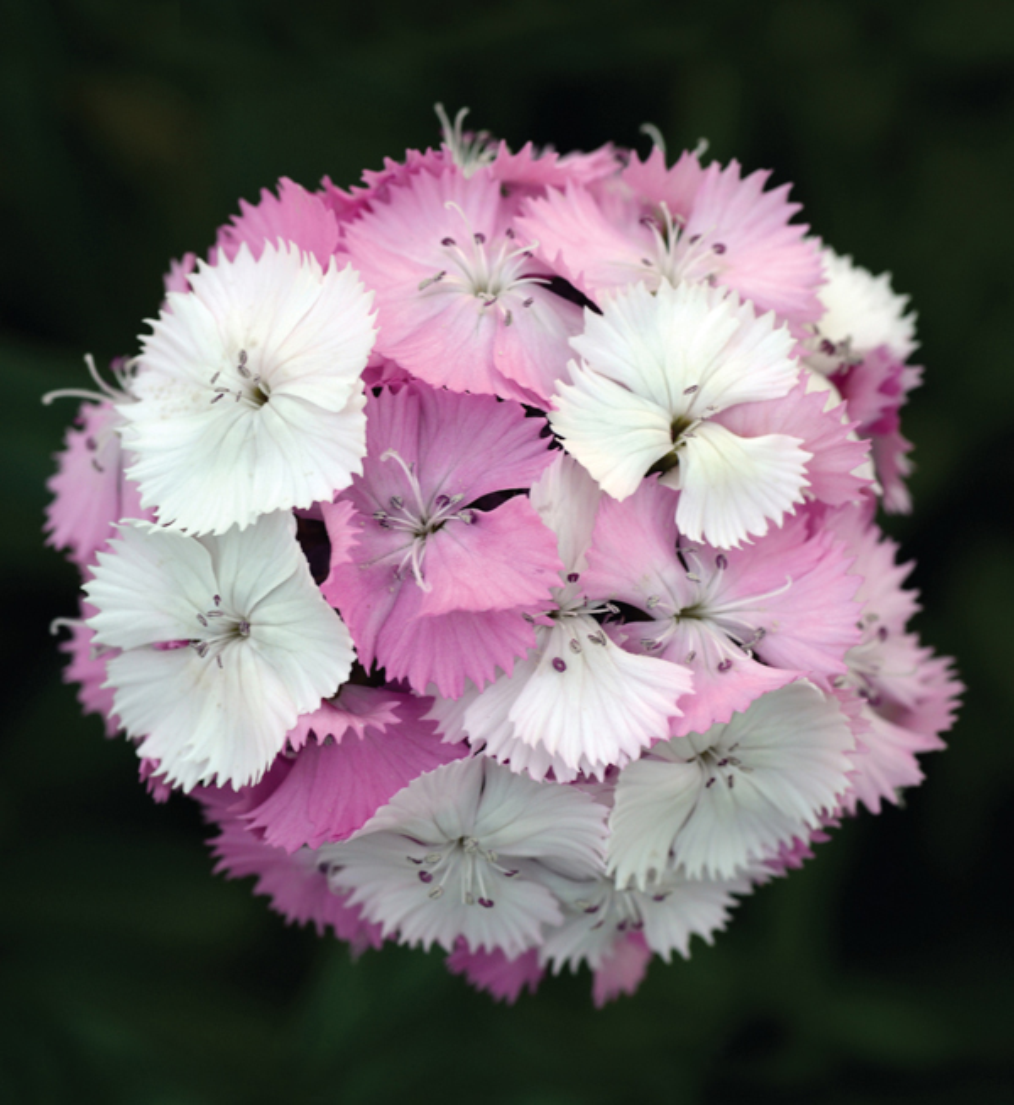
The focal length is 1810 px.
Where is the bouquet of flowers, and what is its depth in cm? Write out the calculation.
Pixel: (507, 549)
Edges: (54, 509), (913, 597)
Size in the image = √((913 - 54)² + (597 - 509)²) = 863 px
Real size ≈ 7.9 cm
Distance from the camera = focal length · real size / size in the image = 1810 · 7.9 / 863 = 16.6 cm
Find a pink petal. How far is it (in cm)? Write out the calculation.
Pixel: (348, 776)
Edges: (257, 833), (435, 723)
Size in the image = √((435 - 257)² + (833 - 723)²) = 209 px
Real size ≈ 1.9 cm
Distance from the camera = focal length · real size / size in the image = 1810 · 1.9 / 209 = 16.5 cm
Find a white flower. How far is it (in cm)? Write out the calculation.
Pixel: (570, 668)
Edges: (563, 779), (580, 468)
Size in the image = √((580 - 563)² + (779 - 468)²) = 311 px
Real size ≈ 2.7 cm
Distance from the camera = focal length · real size / size in the image = 1810 · 2.7 / 311 = 15.7 cm
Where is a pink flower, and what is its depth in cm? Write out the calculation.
Pixel: (445, 539)
Edges: (438, 688), (452, 394)
Size in the image = √((452 - 438)² + (688 - 394)²) = 294 px
Real size ≈ 2.6 cm
Distance from the camera = focal length · real size / size in the image = 1810 · 2.6 / 294 = 16.0 cm
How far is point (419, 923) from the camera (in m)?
0.179
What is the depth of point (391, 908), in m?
0.177
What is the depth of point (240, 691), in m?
0.161
